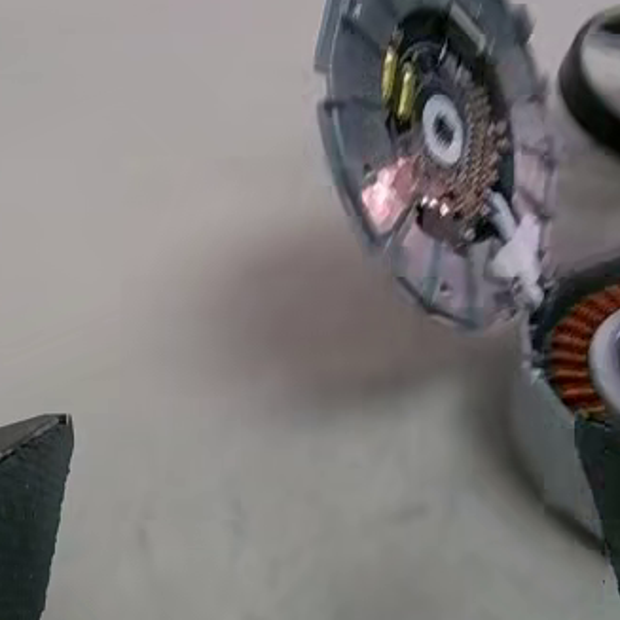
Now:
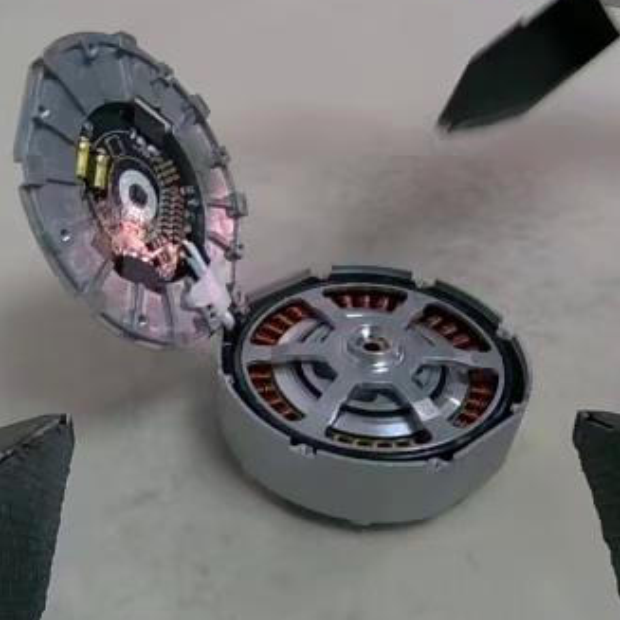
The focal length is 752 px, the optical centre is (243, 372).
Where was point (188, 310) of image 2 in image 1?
[491, 280]
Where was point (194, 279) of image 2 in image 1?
[500, 242]
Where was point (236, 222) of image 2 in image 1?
[550, 173]
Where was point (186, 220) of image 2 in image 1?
[494, 166]
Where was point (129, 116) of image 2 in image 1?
[441, 27]
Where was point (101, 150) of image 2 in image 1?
[408, 67]
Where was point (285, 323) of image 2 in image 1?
[604, 307]
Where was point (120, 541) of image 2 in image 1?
[381, 563]
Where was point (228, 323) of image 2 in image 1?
[535, 301]
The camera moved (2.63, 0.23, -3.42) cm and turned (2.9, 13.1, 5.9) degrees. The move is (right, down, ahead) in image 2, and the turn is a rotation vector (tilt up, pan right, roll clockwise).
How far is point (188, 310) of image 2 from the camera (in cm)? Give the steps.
In image 1: (491, 280)
Lens distortion: small
With the camera's turn undone = (491, 280) rotated by (-2.9, -13.1, -5.9) degrees = (302, 307)
Disparity in x = 302 − 188 = 114 px
Pixels from centre = 302 − 243 = 59 px
Depth = (focal length × move right − pixels from centre × move ahead) ÷ disparity = (752 × 2.63 − 59 × (-3.42)) ÷ 114 = (1977.76 − (-201.78)) ÷ 114 = 2179.54 ÷ 114 = 19.1 cm
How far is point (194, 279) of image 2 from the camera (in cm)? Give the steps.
In image 1: (500, 242)
Lens distortion: small
With the camera's turn undone = (500, 242) rotated by (-2.9, -13.1, -5.9) degrees = (306, 270)
Disparity in x = 306 − 194 = 112 px
Pixels from centre = 306 − 243 = 63 px
Depth = (focal length × move right − pixels from centre × move ahead) ÷ disparity = (752 × 2.63 − 63 × (-3.42)) ÷ 112 = (1977.76 − (-215.46)) ÷ 112 = 2193.22 ÷ 112 = 19.6 cm
